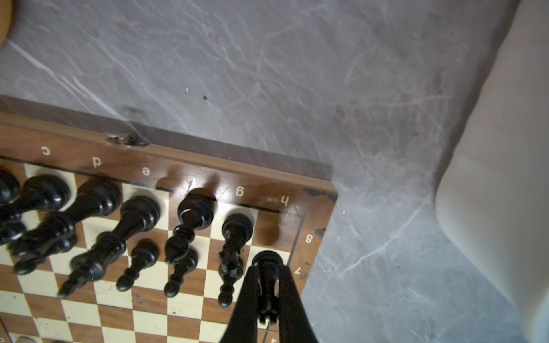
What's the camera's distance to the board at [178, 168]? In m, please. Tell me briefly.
The board at [178, 168] appears at a camera distance of 0.103 m.
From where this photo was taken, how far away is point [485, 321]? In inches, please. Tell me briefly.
The distance from the camera to point [485, 321] is 6.7 in.
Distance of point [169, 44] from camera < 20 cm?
yes
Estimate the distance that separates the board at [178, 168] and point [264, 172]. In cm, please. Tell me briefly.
Measured point to point, the board at [178, 168] and point [264, 172] are 4.6 cm apart.
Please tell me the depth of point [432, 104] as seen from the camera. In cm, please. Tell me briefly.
The camera sees point [432, 104] at a depth of 10.4 cm.
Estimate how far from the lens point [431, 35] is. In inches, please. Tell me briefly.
Seen from the camera, point [431, 35] lies at a depth of 3.6 in.
